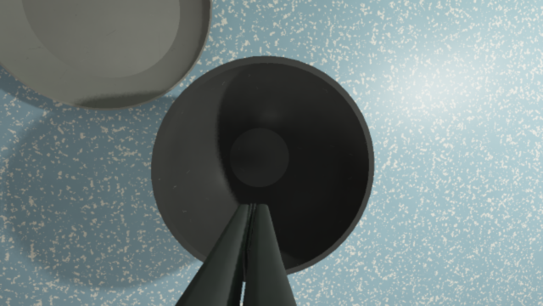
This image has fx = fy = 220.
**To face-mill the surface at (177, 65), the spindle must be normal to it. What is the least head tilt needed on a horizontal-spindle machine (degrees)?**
67

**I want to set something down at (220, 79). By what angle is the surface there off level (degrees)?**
85

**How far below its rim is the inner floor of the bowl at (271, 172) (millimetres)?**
83

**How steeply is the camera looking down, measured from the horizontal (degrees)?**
79

